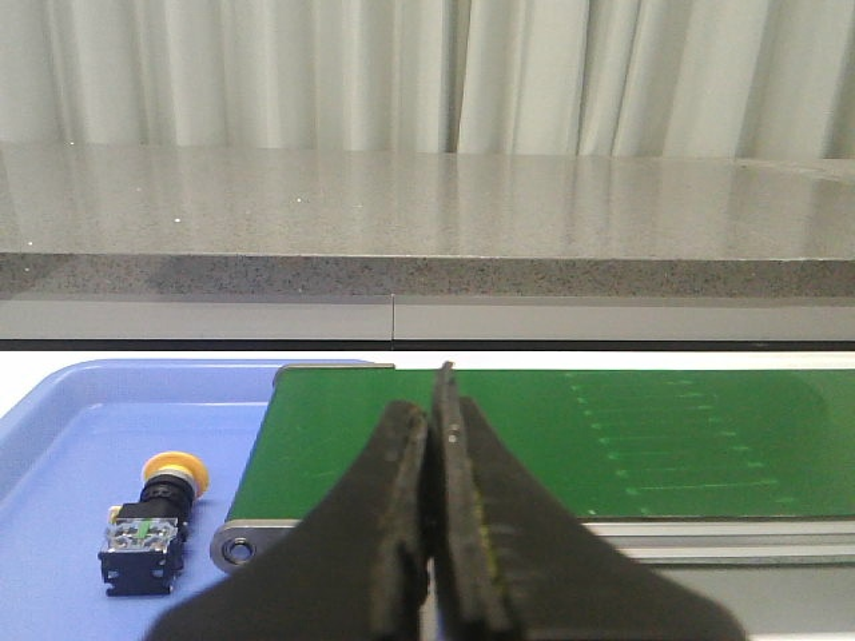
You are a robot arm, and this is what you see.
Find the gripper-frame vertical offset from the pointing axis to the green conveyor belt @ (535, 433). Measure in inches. 5.2 down
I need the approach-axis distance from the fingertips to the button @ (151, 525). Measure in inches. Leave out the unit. 7.5
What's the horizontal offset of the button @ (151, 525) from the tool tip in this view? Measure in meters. 0.143 left
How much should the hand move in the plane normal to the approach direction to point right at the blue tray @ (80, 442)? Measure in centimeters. 23.8 left, then 18.7 down
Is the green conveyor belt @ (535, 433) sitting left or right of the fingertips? right
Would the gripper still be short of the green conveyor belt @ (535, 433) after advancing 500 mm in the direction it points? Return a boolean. False
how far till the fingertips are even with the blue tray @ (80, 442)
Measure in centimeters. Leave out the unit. 30.3
